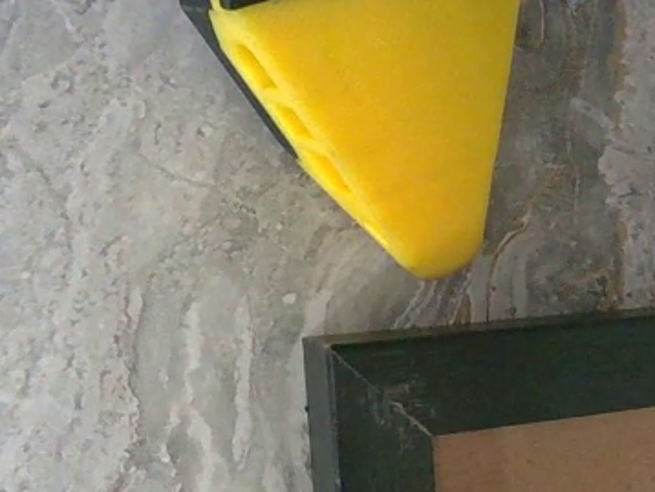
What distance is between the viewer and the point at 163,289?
143 millimetres

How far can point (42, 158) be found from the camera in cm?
14.0

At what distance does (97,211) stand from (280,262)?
37 mm

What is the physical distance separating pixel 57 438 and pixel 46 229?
1.57 inches

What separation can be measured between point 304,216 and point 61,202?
0.154 feet

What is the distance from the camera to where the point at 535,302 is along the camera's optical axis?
0.159m

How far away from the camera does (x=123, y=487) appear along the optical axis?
0.454ft

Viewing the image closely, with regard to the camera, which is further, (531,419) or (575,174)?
(575,174)

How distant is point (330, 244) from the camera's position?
15.0 centimetres

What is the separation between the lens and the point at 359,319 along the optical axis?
0.150 meters

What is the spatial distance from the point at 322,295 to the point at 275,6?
0.197 ft

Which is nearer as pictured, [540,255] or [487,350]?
[487,350]

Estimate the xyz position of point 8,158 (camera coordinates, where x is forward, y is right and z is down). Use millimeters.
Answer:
(139, -60, -16)

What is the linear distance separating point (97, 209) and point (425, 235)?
0.063 meters

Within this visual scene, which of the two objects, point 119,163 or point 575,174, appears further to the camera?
point 575,174

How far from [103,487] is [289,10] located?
9.4 cm

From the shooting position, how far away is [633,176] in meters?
0.166

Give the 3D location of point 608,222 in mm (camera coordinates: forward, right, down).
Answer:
(164, 66, -6)

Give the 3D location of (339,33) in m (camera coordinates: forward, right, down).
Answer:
(0.117, 0.002, -0.034)

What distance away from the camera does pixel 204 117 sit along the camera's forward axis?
0.147 metres

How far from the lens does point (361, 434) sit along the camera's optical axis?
12.4 cm
